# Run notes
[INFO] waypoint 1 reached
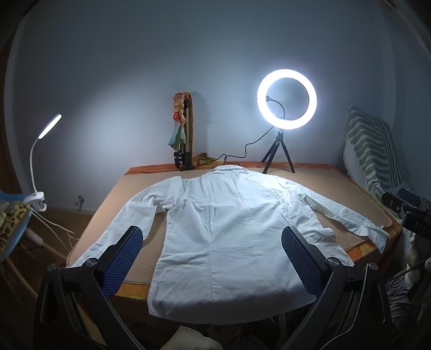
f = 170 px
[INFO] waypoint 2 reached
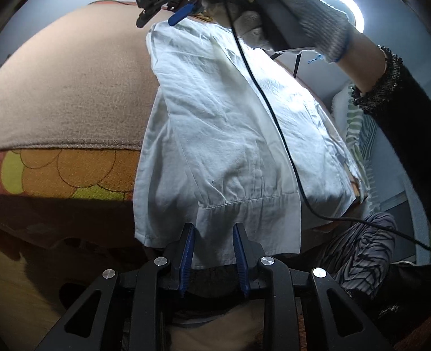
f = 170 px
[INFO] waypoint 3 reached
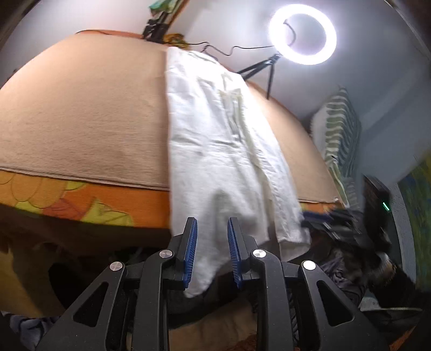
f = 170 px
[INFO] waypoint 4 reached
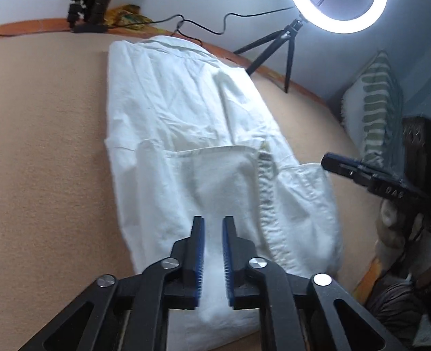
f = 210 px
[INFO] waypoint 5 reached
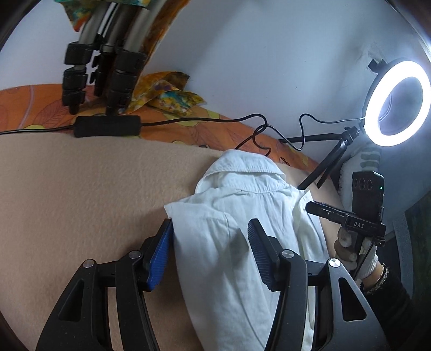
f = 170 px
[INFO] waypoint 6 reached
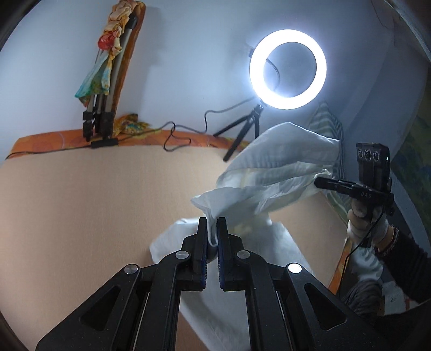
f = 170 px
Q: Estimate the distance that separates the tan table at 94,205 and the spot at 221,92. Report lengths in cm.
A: ~45.1 cm
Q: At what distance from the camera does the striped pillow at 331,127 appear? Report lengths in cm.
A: ~73.7 cm
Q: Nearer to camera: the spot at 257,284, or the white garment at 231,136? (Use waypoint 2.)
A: the spot at 257,284
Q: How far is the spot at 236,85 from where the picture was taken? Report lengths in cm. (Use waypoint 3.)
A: ~39.1 cm
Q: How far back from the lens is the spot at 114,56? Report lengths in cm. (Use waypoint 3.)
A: ~23.1 cm
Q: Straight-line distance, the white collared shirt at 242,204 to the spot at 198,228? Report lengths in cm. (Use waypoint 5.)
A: ~6.3 cm
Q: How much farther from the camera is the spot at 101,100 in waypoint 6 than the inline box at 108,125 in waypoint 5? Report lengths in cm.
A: 13.8 cm
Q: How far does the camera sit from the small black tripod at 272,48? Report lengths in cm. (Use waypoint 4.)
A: ~39.4 cm
